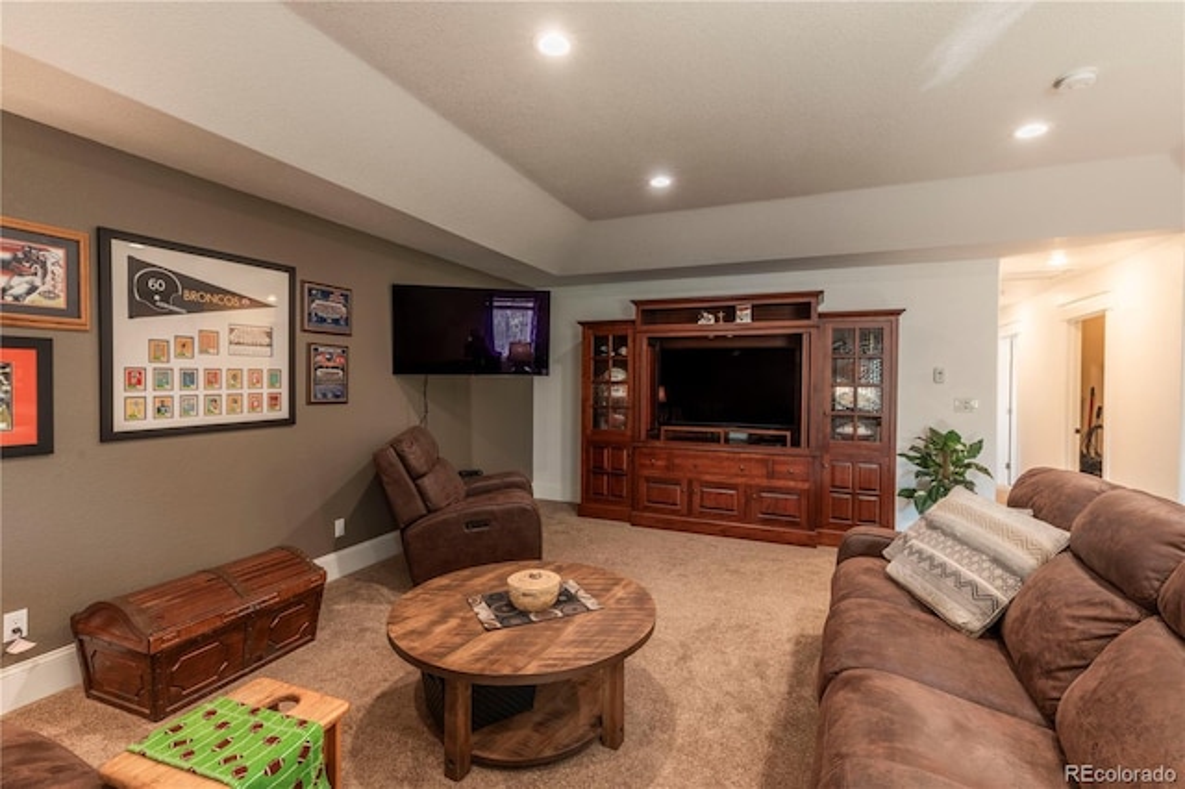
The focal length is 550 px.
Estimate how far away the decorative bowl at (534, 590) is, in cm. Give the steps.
Edges: (506, 588), (561, 588)
Real span ≈ 20.2 cm
Span in the image = 561 - 506 = 55 px
Depth = focal length * real span / span in the image = 550 * 20.2 / 55 = 202.0 cm
